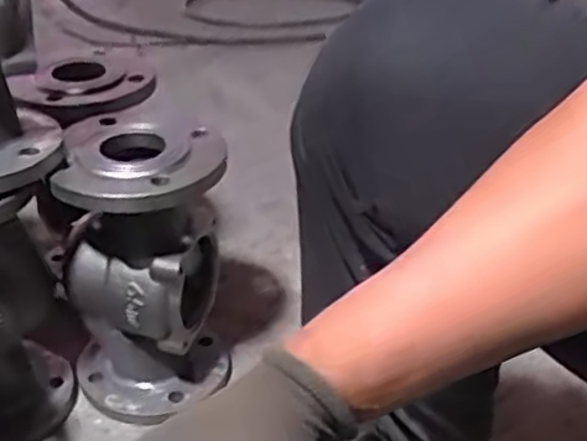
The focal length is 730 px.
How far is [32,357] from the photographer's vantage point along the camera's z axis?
2.830ft

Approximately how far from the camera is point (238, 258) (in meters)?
1.089

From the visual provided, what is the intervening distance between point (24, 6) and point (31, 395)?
416 millimetres

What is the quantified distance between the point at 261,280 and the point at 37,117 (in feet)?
1.426

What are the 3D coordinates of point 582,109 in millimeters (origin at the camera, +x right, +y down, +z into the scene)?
(123, -46, 353)

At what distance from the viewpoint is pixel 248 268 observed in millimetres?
1070

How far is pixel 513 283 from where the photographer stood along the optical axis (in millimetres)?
334

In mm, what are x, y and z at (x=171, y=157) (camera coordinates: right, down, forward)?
(-116, -58, 691)

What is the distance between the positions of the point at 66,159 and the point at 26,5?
144 mm

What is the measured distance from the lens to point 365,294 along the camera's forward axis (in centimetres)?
35.0

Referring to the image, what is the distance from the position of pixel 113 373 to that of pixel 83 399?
0.157 feet

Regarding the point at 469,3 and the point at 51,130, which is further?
the point at 51,130

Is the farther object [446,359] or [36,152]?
[36,152]

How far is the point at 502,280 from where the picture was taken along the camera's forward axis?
1.096 ft

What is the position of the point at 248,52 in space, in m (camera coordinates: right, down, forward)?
(-0.123, -0.413, 1.917)

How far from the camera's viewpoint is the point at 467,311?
334mm

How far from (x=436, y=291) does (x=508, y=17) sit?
0.605 feet

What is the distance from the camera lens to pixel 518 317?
1.106 feet

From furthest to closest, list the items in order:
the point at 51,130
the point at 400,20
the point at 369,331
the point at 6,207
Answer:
1. the point at 51,130
2. the point at 6,207
3. the point at 400,20
4. the point at 369,331

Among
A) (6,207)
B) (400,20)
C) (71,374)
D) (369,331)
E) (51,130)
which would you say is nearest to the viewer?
(369,331)

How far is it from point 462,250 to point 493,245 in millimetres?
13

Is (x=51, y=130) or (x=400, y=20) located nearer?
(x=400, y=20)

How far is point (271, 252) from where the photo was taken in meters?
1.105
